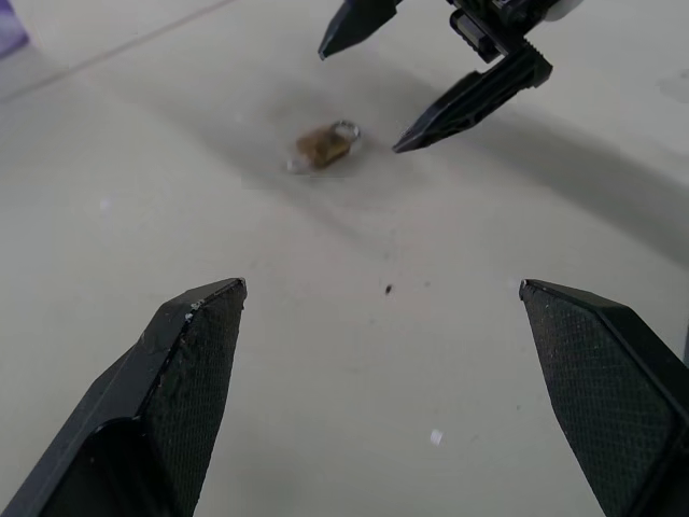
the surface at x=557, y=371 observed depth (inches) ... 3.3
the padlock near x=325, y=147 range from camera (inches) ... 9.5
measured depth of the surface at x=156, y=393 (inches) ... 2.4
